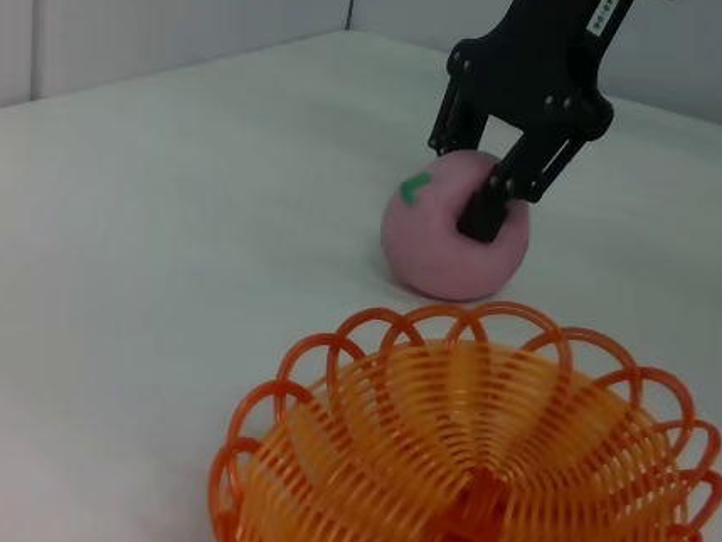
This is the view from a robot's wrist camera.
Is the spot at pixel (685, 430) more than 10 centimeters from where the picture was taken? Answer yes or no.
Yes
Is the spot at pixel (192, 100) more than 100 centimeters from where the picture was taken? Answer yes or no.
No
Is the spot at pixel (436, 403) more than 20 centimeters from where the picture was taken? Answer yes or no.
Yes
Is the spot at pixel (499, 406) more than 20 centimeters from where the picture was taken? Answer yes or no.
Yes
